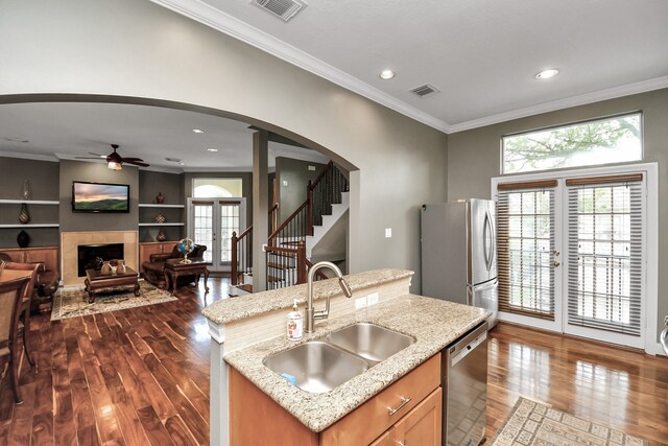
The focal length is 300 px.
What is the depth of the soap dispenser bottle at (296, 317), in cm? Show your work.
Endpoints: (295, 298), (295, 340)
True size: about 21.4 cm
Apparent size = 340 - 298 = 42 px
Distance from the camera = focal length * true size / apparent size = 300 * 21.4 / 42 = 152.9 cm
